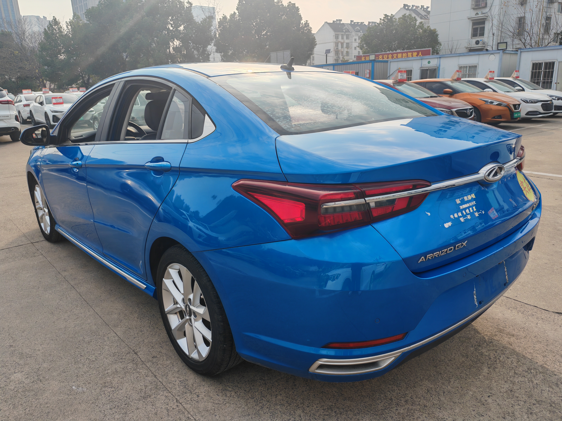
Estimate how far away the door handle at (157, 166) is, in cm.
189.2
